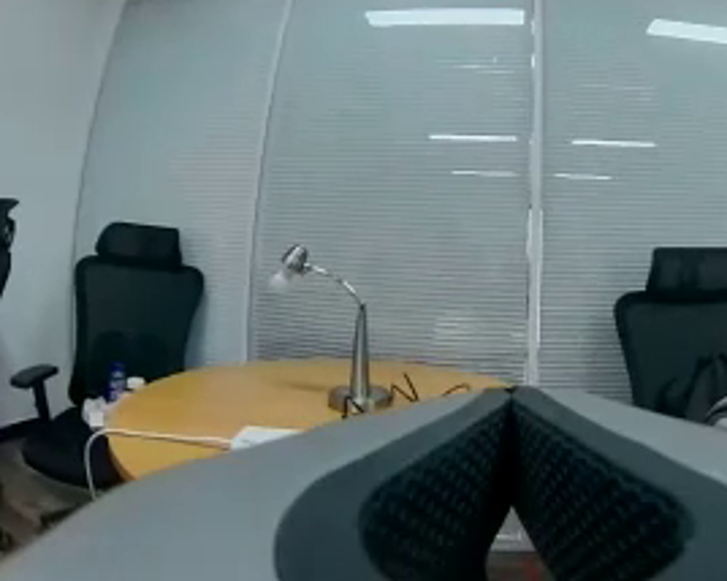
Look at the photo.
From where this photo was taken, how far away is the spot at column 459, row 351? About 1.45 m
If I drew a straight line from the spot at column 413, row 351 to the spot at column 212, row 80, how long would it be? About 1.45 m
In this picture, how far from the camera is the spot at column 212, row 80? About 1.74 m
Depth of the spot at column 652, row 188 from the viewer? About 1.16 m
